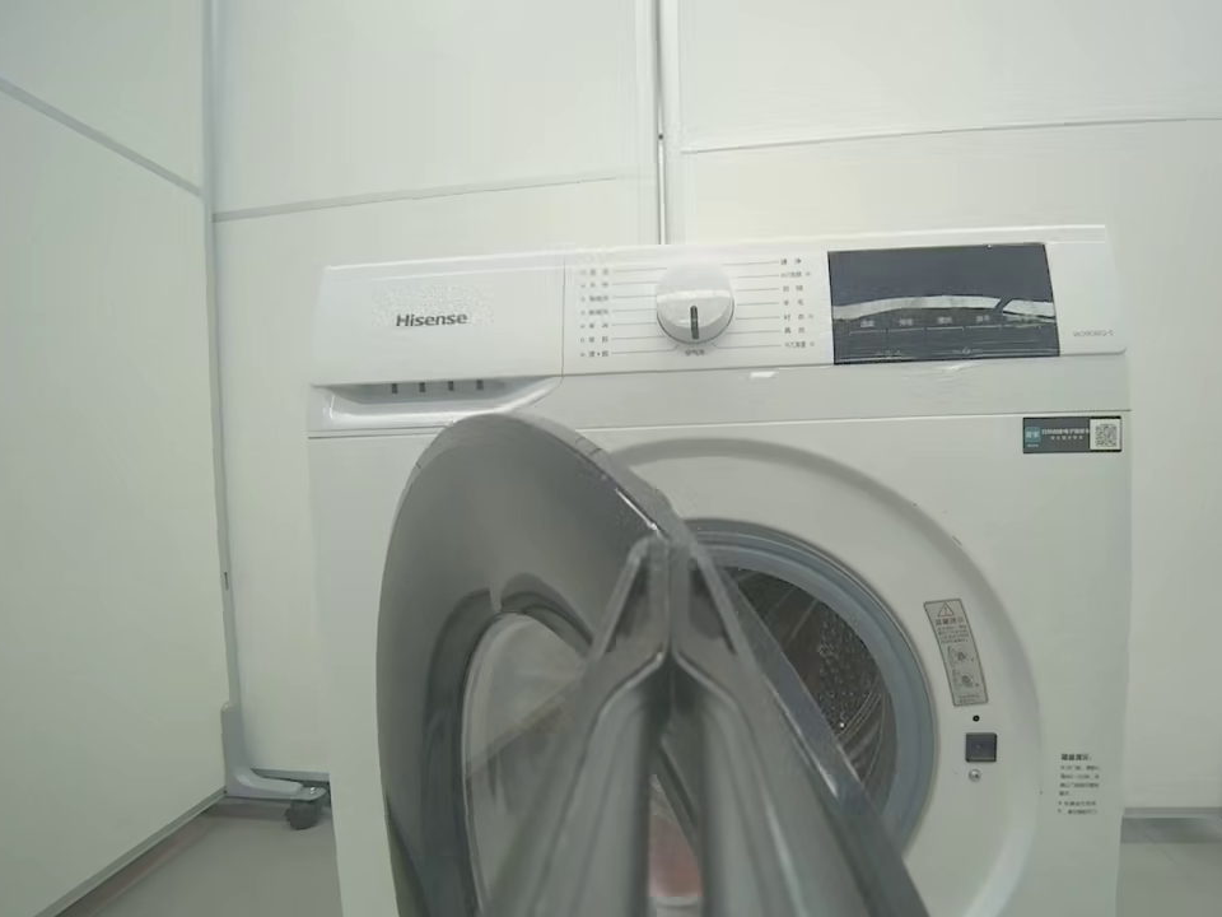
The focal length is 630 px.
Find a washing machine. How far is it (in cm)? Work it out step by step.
Location: (840, 396)
Opposite edges: (316, 571), (1128, 571)
Apparent size = 1128 - 316 = 812 px
Physical size ≈ 58.2 cm
Distance from the camera = focal length · physical size / apparent size = 630 · 58.2 / 812 = 45.2 cm
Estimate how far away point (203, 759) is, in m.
1.163
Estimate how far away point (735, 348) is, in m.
0.437
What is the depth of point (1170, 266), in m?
0.917
